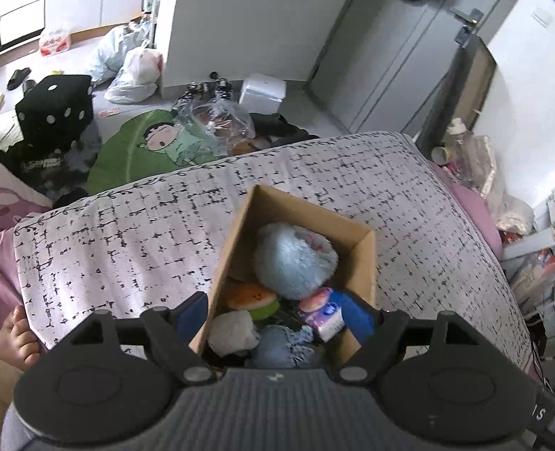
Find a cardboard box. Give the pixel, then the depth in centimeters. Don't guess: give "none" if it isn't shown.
365,265, 28.7 cm
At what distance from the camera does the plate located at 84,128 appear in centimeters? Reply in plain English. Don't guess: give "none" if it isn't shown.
none
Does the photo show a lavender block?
Nope.
